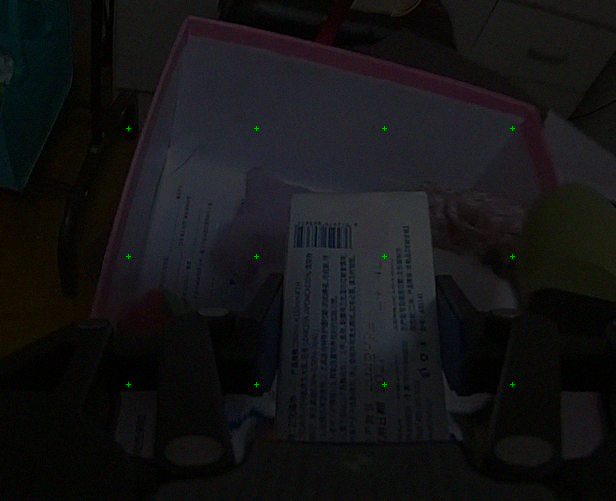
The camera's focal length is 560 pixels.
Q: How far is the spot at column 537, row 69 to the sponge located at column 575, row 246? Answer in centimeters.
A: About 110.6 cm, straight-line.
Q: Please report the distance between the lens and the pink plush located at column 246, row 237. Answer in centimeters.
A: 26.7 cm from the camera.
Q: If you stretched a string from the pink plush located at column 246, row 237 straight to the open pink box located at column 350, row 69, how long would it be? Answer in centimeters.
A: Roughly 10.4 cm.
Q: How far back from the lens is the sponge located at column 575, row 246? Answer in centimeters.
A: Depth: 15.4 cm.
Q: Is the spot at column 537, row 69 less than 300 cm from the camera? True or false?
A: True
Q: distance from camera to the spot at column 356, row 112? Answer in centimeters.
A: The depth is 30.8 cm.
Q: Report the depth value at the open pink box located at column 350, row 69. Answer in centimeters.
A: That's 28.4 cm.
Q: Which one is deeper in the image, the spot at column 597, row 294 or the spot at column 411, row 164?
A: My answer is the spot at column 411, row 164.
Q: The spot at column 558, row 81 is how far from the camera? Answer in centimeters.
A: I'd say 113.7 cm.
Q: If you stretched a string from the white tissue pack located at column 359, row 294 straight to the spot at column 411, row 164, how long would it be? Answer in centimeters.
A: Around 21.0 cm.
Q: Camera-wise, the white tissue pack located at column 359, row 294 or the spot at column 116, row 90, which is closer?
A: I'd say the white tissue pack located at column 359, row 294.
